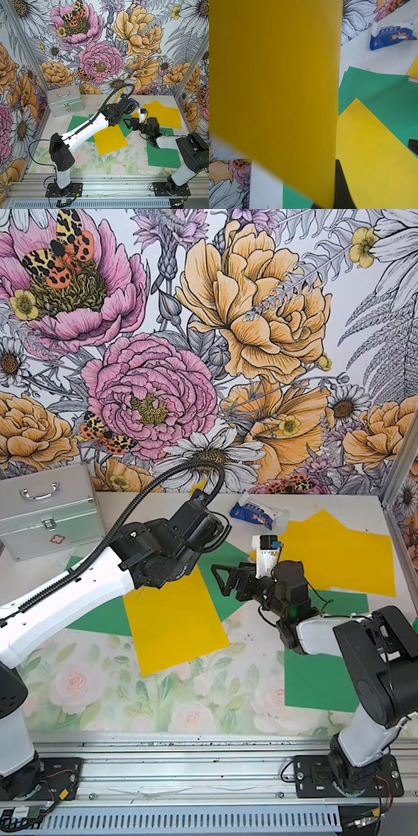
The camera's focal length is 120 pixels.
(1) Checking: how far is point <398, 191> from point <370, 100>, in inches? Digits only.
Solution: 8.7
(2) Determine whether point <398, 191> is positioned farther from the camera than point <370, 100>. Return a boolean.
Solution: False
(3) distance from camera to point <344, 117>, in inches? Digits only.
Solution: 14.9
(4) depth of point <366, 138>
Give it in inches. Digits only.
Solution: 12.6
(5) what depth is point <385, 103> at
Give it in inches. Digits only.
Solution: 12.3
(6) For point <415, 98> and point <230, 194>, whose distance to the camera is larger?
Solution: point <230, 194>
